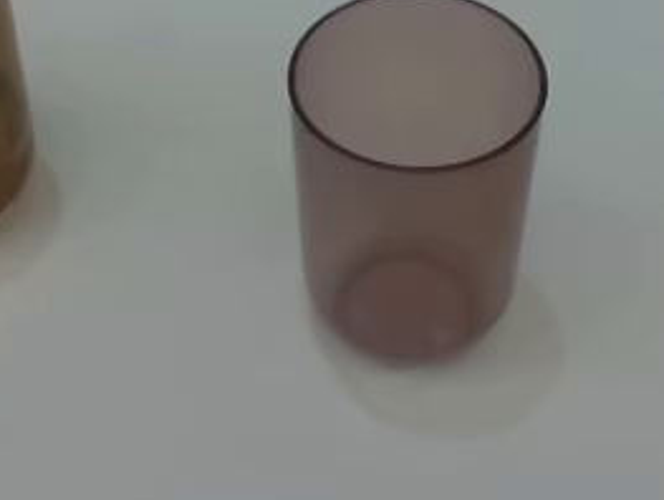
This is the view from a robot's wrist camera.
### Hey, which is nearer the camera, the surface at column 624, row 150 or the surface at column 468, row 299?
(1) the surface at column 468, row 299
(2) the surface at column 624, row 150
1

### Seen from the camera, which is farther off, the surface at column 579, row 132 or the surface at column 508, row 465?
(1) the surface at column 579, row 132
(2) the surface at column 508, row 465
1

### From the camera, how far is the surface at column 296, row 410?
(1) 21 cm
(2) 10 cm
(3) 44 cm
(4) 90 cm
3

